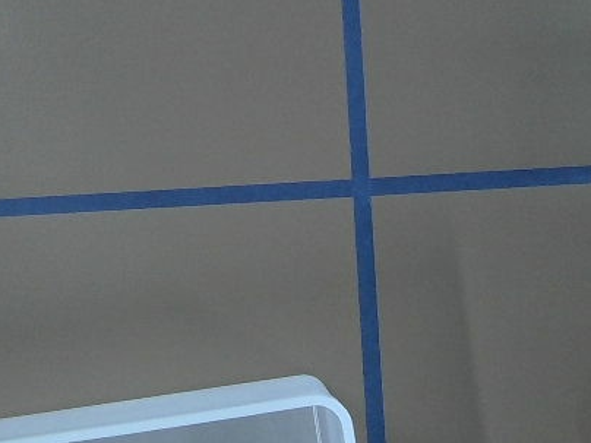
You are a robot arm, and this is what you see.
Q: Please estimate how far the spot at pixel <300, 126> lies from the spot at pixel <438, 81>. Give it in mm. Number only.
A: 80
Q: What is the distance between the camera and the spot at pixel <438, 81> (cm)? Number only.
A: 38
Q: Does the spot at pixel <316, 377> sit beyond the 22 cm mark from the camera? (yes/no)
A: Yes.
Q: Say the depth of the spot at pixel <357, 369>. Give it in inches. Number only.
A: 15
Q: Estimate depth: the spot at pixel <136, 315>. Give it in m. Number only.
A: 0.38
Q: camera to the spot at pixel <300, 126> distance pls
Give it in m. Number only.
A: 0.38
